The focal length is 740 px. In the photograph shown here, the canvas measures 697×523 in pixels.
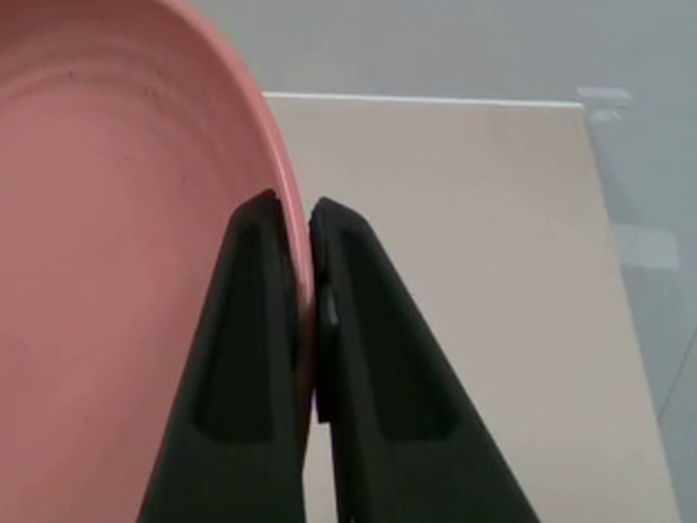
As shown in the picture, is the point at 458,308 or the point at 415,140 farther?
the point at 415,140

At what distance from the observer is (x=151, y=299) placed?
147mm

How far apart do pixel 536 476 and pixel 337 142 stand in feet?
1.117

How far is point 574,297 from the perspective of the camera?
49.3 centimetres

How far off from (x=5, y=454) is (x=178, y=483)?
10.7cm

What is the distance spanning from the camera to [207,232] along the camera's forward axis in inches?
5.57

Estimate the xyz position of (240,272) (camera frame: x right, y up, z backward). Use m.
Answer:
(-0.015, -0.002, -0.100)

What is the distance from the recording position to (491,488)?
0.245 feet

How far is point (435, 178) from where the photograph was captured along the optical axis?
1.955 ft

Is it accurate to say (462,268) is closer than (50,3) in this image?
No

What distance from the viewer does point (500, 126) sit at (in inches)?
25.66

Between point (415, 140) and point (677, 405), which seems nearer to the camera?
point (415, 140)

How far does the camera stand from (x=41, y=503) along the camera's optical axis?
15.0 centimetres

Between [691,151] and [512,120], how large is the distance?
16.7 centimetres

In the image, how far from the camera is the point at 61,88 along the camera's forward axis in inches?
6.44

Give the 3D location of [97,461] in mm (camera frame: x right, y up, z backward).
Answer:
(-51, -41, -146)

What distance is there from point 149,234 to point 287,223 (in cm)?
5.1

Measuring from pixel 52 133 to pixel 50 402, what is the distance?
6.2 centimetres

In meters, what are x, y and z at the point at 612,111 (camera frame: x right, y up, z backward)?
(0.227, 0.132, -0.678)

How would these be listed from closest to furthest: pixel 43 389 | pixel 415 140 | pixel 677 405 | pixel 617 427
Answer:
pixel 43 389 → pixel 617 427 → pixel 415 140 → pixel 677 405

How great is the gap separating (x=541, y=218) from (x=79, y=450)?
0.457m

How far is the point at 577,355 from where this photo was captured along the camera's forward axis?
45.6 centimetres

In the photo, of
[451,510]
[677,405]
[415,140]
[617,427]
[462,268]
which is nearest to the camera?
[451,510]
